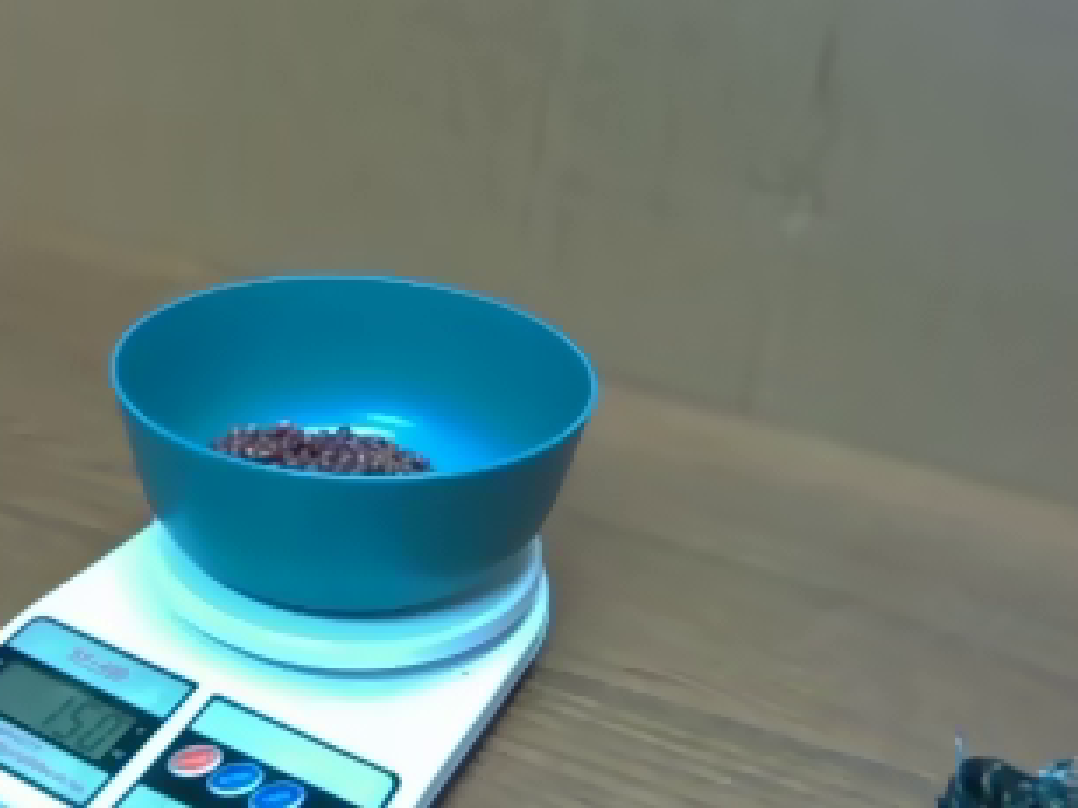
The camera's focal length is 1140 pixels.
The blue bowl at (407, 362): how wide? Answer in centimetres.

Close to 13.6 centimetres.

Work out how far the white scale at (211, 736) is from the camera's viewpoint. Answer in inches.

Maybe 13.5 inches.

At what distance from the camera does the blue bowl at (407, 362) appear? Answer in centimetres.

Close to 47.3 centimetres.

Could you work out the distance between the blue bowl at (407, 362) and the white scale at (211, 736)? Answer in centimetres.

That's roughly 18.6 centimetres.

